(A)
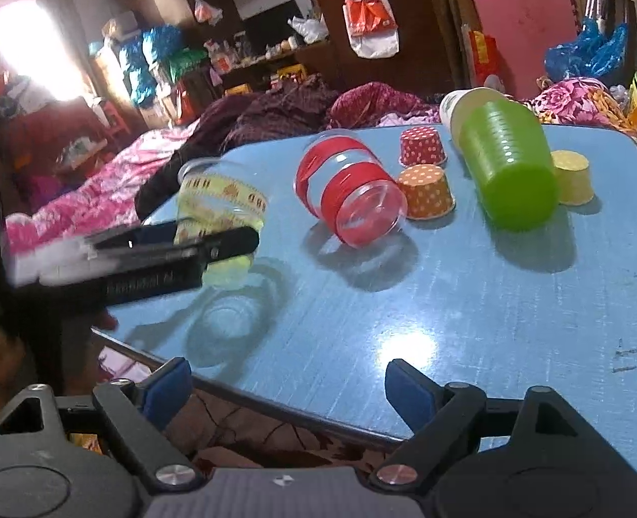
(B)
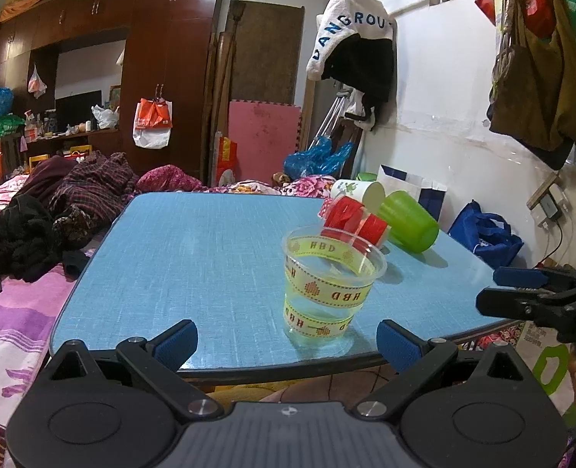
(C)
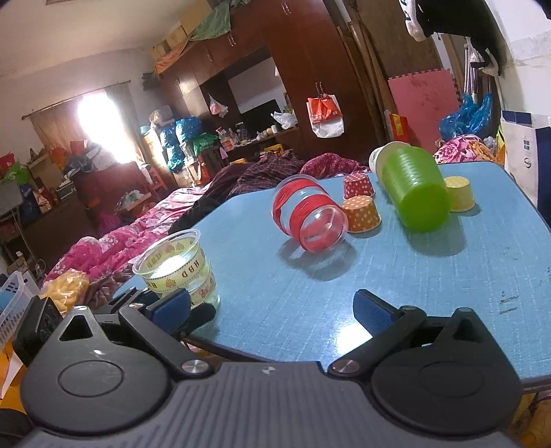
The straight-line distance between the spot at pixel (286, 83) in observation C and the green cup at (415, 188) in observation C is 103.3 inches.
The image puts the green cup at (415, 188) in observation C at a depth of 8.2 inches.
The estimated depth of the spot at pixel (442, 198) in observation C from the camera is 7.9 inches.
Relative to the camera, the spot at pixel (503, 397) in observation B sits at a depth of 1.9 inches.
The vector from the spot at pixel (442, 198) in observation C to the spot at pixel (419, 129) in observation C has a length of 103.0 inches.
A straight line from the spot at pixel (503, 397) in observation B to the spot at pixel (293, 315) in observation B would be 6.3 inches long.
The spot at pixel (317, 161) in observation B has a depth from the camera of 66.7 inches.
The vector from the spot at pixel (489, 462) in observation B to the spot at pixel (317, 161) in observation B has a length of 68.4 inches.
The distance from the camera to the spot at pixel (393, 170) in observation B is 42.4 inches.
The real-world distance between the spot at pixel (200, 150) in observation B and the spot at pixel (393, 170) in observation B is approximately 71.3 inches.
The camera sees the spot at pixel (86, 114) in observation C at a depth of 102.4 inches.
